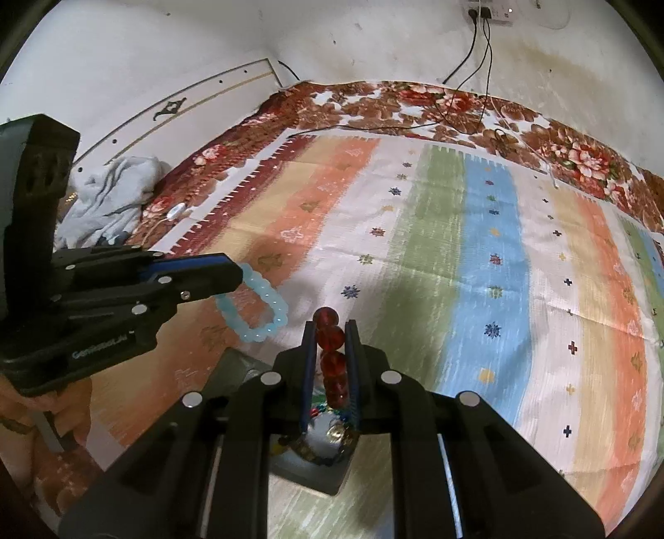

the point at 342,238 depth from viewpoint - 15.3 in
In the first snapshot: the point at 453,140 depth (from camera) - 22.6 in
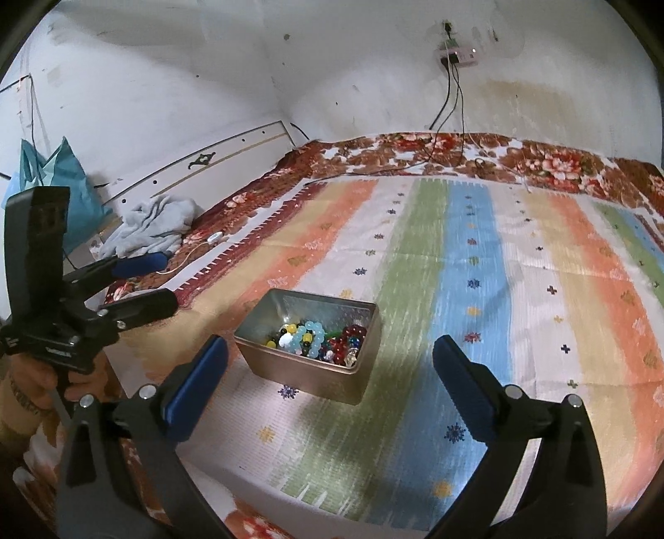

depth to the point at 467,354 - 10.0 in
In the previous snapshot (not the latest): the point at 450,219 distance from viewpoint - 15.3 in
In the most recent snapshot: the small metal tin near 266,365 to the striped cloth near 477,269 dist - 13.6 in
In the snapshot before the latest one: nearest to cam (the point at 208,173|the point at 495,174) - the point at 495,174
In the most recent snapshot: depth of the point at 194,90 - 31.8 in
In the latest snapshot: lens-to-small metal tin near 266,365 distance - 10.2 in
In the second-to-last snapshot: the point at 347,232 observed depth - 15.6 in
